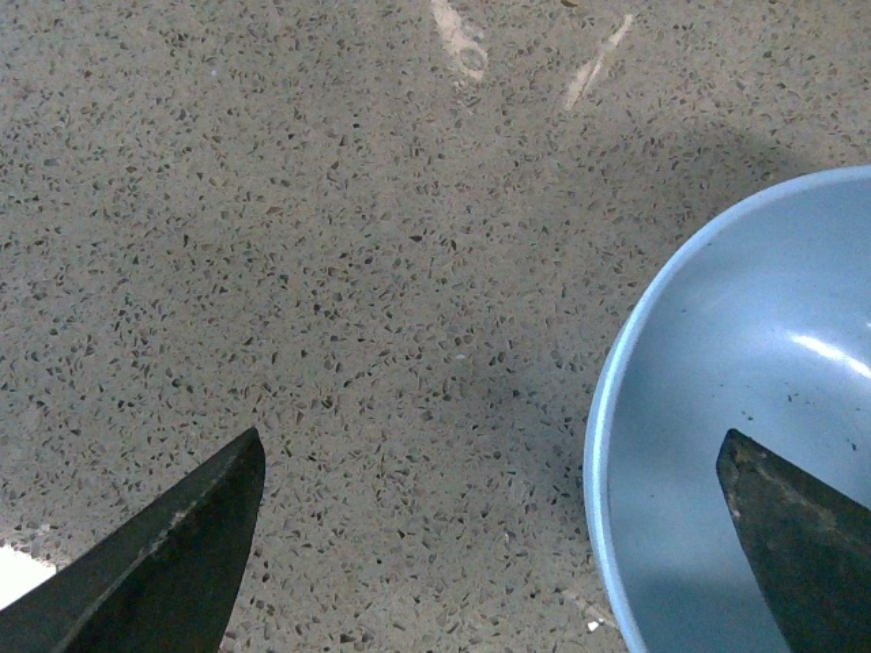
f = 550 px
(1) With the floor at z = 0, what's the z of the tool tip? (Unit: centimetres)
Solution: The fingertips are 5.5 cm off the floor.
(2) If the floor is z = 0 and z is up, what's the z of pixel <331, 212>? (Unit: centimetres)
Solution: Relative to the floor, the height of pixel <331, 212> is 0.0 cm.
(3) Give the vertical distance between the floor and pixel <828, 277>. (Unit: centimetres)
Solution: Pixel <828, 277> is 2.1 cm above the floor.
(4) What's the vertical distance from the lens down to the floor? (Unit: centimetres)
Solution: The camera is 15.9 cm above the floor.
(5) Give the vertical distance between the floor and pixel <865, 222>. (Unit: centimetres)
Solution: Relative to the floor, the height of pixel <865, 222> is 4.4 cm.
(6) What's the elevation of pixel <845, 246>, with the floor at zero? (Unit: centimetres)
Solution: Relative to the floor, the height of pixel <845, 246> is 3.4 cm.
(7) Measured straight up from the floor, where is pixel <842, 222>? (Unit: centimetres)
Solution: Relative to the floor, the height of pixel <842, 222> is 4.4 cm.
